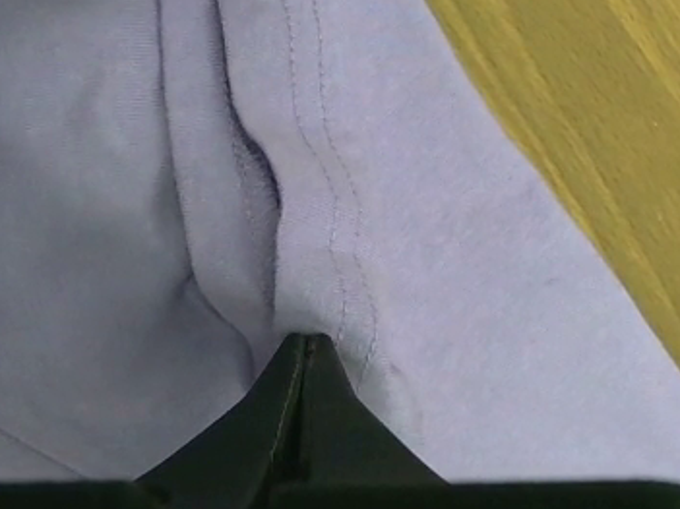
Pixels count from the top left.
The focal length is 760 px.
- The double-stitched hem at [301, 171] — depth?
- Approximately 153 mm.
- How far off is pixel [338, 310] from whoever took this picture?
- It's 150 mm away.
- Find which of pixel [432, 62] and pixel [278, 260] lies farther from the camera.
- Pixel [432, 62], it's more distant.
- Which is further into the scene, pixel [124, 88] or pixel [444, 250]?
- Probably pixel [444, 250].
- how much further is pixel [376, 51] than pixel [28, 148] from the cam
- Pixel [376, 51] is 25 mm farther back.
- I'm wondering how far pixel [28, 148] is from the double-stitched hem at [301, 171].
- Around 53 mm.
